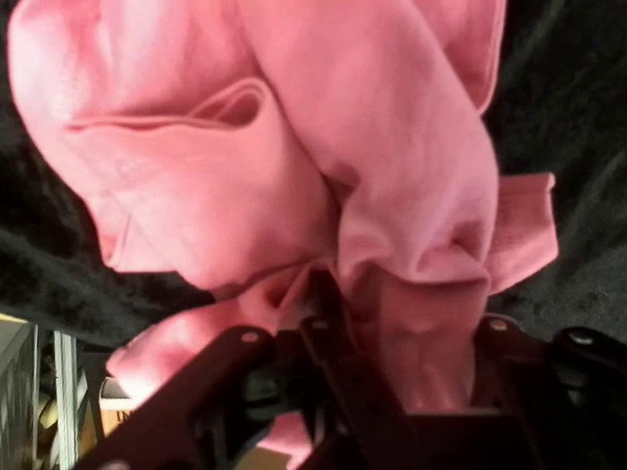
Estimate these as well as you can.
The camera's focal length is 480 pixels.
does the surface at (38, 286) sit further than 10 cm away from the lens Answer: yes
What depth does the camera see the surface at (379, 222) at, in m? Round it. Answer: Looks like 0.12 m.
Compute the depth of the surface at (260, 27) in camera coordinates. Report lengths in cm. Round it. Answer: Roughly 11 cm.
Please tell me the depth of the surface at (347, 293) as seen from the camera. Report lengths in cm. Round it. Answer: Its depth is about 13 cm.
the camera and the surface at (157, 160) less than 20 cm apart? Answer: yes
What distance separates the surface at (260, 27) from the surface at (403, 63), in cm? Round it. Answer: Looks like 3 cm.
